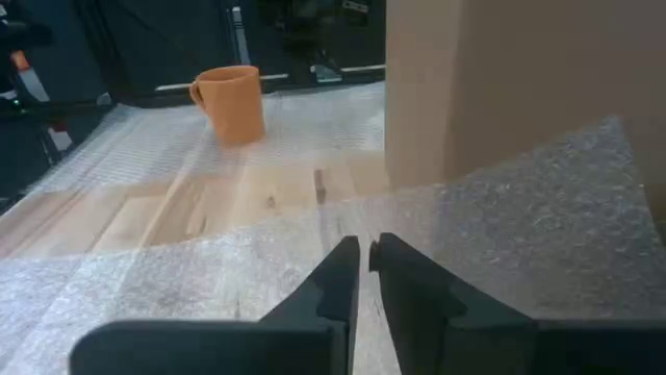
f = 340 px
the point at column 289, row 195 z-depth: 388 mm.
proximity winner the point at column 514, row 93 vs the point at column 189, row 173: The point at column 514, row 93.
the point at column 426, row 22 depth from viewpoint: 187 mm.
